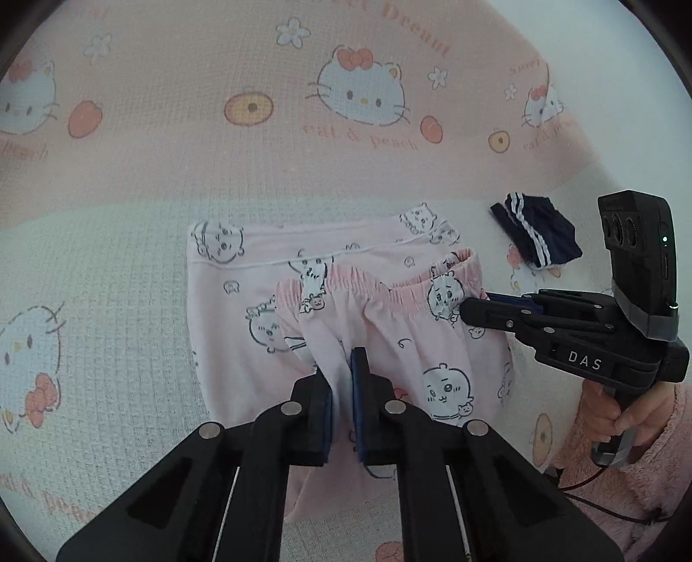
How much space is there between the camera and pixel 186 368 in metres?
0.142

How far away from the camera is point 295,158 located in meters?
0.271

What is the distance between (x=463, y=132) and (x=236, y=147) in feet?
1.385

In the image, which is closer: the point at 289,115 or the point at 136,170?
the point at 136,170

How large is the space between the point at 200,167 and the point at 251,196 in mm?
70

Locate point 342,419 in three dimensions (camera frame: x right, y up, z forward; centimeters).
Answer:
(0.1, -5.9, 10.8)

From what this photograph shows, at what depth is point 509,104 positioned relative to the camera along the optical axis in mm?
394

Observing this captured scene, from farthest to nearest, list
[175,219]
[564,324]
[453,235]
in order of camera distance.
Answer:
[453,235] > [175,219] > [564,324]

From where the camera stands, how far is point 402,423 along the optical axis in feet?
0.234

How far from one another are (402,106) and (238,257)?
1.210 ft

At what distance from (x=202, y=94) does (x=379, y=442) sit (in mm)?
372

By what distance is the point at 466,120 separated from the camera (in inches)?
16.14

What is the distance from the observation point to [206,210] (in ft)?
0.670

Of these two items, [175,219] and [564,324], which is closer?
[564,324]

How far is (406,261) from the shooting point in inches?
9.10

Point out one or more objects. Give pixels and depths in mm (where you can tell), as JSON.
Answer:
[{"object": "cat-print blanket", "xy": [130, 302], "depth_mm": 147}, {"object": "elastic waistband", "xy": [372, 289]}, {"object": "navy striped garment", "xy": [536, 233], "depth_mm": 308}, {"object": "pink pants", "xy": [432, 346]}]

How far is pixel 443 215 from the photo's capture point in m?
0.306

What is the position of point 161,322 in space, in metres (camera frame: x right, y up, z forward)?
(-0.121, -0.024, 0.150)
